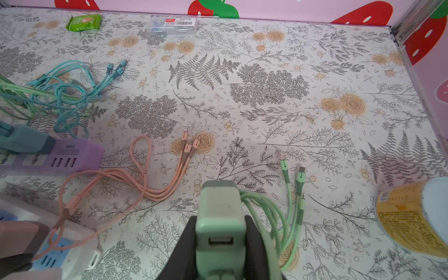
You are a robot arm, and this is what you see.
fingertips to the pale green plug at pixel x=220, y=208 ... 16 mm
